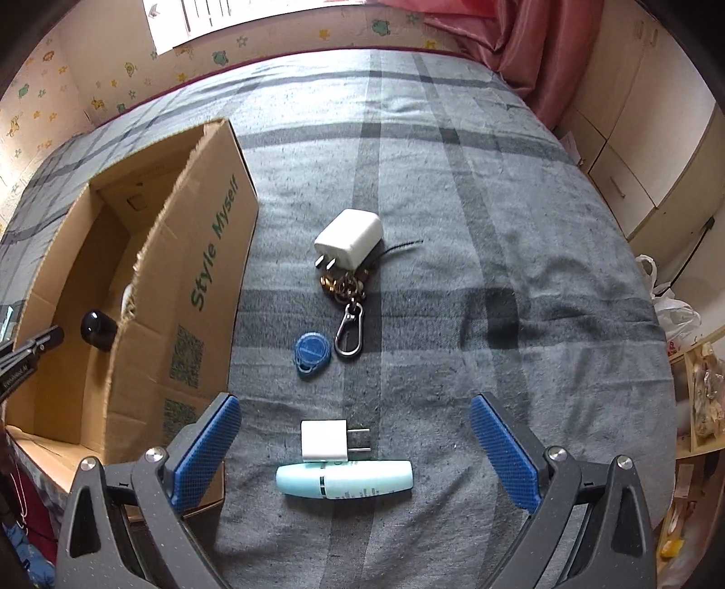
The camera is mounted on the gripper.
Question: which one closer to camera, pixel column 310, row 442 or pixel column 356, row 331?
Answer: Closer: pixel column 310, row 442

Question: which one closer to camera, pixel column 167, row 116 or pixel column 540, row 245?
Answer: Closer: pixel column 540, row 245

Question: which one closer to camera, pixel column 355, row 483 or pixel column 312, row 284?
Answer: Closer: pixel column 355, row 483

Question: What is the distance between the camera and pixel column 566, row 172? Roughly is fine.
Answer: Estimated at 29 cm.

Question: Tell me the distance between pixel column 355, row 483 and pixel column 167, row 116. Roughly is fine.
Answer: Roughly 87 cm.

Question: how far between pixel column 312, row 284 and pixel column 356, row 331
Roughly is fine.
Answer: My estimate is 6 cm.

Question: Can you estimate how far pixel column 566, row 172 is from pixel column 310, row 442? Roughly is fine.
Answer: Somewhere around 47 cm.

